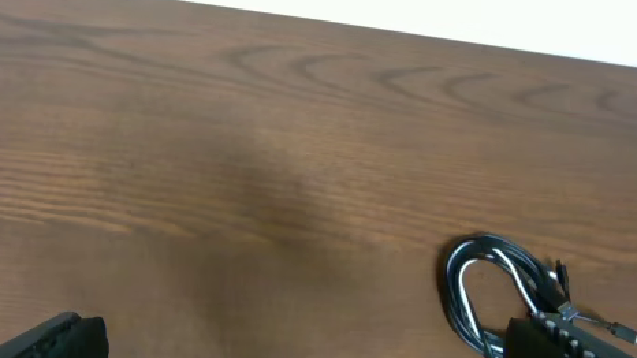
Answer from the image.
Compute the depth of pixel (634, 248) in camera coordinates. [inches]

20.2 in

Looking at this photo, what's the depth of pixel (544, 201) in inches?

20.6 in

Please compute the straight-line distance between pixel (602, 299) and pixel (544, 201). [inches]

4.7 in

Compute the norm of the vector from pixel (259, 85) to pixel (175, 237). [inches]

8.6 in

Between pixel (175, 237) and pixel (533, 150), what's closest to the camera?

pixel (175, 237)

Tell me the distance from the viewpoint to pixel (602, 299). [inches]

18.4 in

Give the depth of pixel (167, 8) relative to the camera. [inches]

23.2 in

